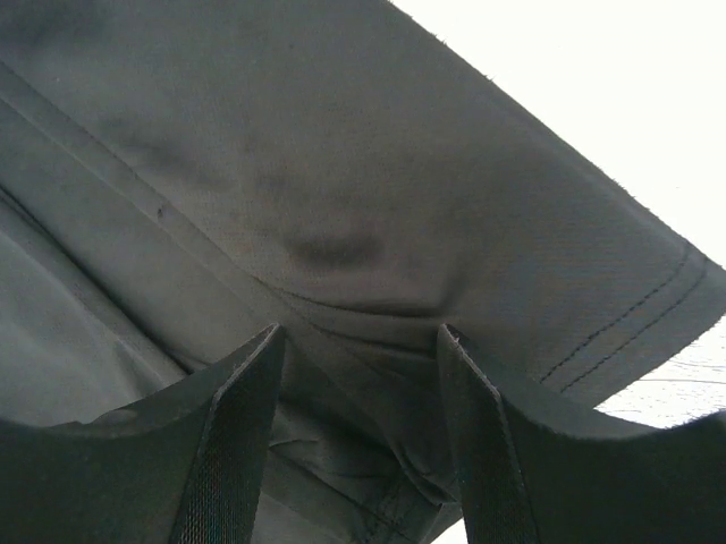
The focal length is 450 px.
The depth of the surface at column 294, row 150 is 15.6 centimeters.
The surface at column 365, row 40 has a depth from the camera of 14.6 centimeters.
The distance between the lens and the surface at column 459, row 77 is 14.1 centimeters.
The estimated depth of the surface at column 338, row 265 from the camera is 16.0 centimeters.
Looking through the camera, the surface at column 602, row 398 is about 14.3 centimeters away.
